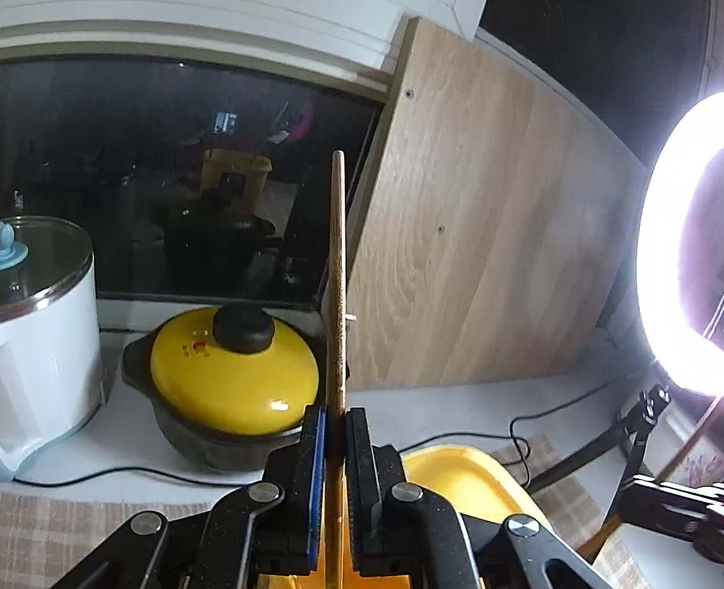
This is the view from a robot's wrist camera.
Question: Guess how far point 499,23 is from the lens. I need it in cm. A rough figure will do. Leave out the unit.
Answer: 38

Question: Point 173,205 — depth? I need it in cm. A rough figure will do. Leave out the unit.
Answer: 38

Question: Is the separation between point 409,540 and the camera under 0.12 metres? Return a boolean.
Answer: true

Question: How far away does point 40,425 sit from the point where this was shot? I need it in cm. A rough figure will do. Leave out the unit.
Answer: 20

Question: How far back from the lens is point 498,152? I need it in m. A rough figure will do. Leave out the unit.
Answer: 0.38

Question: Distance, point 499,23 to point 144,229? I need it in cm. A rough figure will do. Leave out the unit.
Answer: 51

